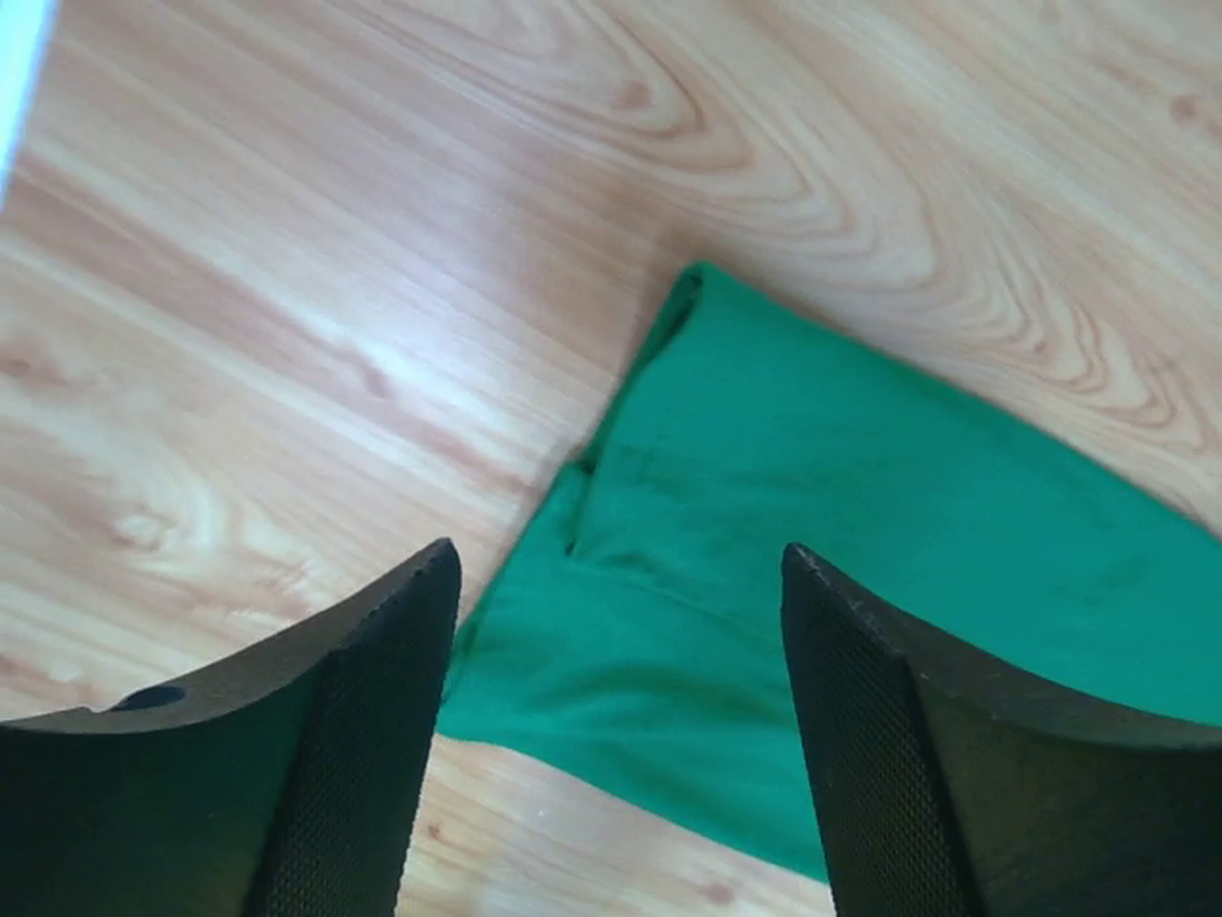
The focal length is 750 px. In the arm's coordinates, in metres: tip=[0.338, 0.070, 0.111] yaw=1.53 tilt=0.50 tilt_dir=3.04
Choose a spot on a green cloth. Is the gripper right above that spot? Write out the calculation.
Green cloth: at (617, 658)
Going straight down, the gripper lands at: (612, 422)
Offset right in the image ≈ 0.002 m
Offset up in the image ≈ -0.091 m
Image right, in the arm's axes = (cos(yaw), sin(yaw)) = (cos(1.53), sin(1.53)) = (0.041, 0.999)
Image up, in the arm's axes = (-sin(yaw), cos(yaw)) = (-0.999, 0.041)
Move = offset right * image right + offset up * image up = 0.002 * (0.041, 0.999) + (-0.091) * (-0.999, 0.041) = (0.091, -0.002) m
Goal = tip + move = (0.338, 0.070) + (0.091, -0.002) = (0.429, 0.068) m
Length of the move = sqrt(0.091^2 + (-0.002)^2) = 0.091 m
Lined up (within 0.02 m)? 0.091 >= 0.02, so no
